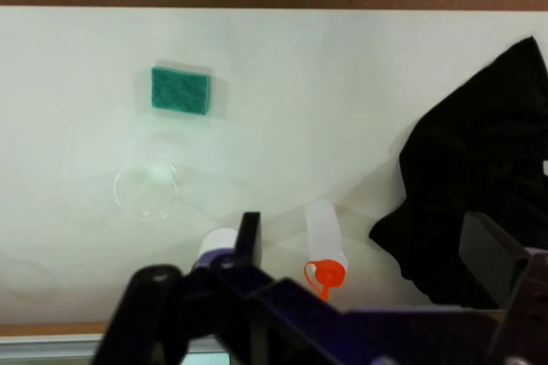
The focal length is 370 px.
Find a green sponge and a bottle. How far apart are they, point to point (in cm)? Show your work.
Green sponge: at (180, 91), depth ≈ 55.9 cm
Bottle: at (322, 230), depth ≈ 56.7 cm
Difference across the image ≈ 30.0 cm
Depth difference = 56.7 − 55.9 = 0.8 cm
Total distance = √(difference across the image² + depth difference²) = √(30.0² + 0.8²) = 30.0 cm
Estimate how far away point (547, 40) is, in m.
0.562
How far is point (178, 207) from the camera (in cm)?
65.7
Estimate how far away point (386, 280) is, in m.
0.737
